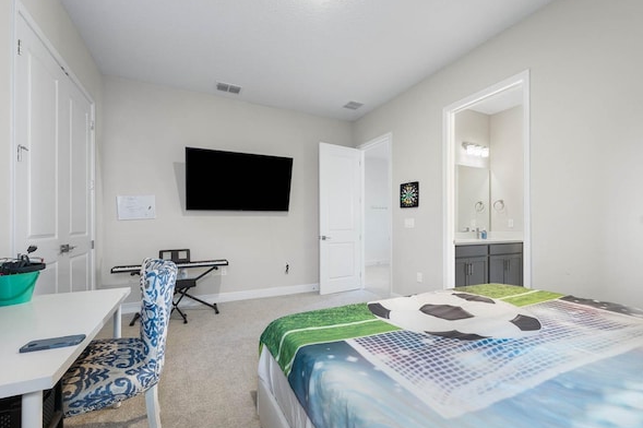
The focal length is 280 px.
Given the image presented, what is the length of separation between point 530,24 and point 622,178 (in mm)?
1509

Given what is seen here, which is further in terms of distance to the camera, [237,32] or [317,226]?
[317,226]

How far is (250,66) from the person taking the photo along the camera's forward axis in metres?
3.25

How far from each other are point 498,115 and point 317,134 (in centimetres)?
285

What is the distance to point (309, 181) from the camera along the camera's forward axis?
4586 mm

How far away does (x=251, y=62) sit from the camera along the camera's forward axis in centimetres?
318

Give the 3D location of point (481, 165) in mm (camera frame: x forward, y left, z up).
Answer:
(4389, -2545, 762)

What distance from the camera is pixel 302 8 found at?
93.5 inches

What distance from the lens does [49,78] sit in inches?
83.2

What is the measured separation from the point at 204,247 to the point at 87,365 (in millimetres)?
2718

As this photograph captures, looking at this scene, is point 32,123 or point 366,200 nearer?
point 32,123

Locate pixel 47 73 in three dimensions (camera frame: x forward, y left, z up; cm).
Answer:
(208, 194, 99)

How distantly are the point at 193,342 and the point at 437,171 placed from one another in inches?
124

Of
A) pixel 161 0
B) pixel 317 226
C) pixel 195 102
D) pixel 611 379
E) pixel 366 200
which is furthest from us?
pixel 366 200

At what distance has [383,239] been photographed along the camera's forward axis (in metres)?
7.65

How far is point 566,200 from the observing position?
2147 mm

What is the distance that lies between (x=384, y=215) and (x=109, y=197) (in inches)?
238

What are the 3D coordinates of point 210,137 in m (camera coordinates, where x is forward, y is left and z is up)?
(3.96, 1.53, 1.06)

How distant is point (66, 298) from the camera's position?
1435 mm

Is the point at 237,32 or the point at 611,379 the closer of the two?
the point at 611,379

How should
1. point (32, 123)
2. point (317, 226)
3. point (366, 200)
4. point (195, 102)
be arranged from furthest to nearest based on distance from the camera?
point (366, 200) > point (317, 226) > point (195, 102) > point (32, 123)

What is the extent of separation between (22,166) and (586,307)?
3.30 m

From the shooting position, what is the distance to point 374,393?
2.49 feet
